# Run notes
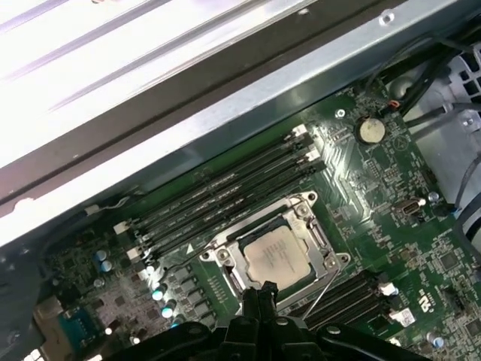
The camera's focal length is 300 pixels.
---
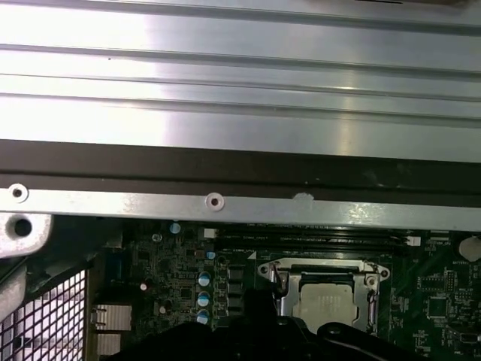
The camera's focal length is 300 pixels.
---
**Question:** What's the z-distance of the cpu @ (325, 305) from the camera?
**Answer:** 22.2 cm, roughly.

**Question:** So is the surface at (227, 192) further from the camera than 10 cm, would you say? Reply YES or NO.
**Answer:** NO

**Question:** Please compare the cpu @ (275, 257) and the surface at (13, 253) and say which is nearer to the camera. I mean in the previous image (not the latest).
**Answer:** That would be the surface at (13, 253).

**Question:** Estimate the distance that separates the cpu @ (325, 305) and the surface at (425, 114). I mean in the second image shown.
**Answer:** About 18.6 cm.

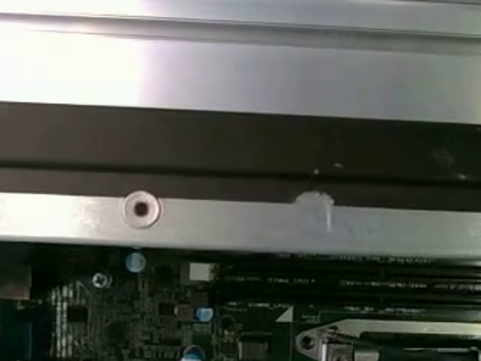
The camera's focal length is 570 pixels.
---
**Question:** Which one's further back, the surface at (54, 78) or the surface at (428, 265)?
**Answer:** The surface at (54, 78) is the more distant one.

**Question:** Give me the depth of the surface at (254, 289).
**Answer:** Depth: 22.7 cm.

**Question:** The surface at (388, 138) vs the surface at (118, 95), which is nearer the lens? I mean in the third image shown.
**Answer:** Looks like the surface at (388, 138).

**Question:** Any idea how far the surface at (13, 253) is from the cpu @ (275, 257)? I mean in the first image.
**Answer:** 16.6 cm

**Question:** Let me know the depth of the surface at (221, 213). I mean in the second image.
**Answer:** It's about 7.7 cm away.

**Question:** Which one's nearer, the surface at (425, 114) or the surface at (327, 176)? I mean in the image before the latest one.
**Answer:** The surface at (327, 176) is closest.

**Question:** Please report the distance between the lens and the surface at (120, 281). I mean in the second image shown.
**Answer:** Somewhere near 22.1 cm.

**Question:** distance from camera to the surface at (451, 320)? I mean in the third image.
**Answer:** I'd estimate 22.1 cm.

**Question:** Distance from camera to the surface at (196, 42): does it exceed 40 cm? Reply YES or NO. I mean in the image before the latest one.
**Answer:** NO

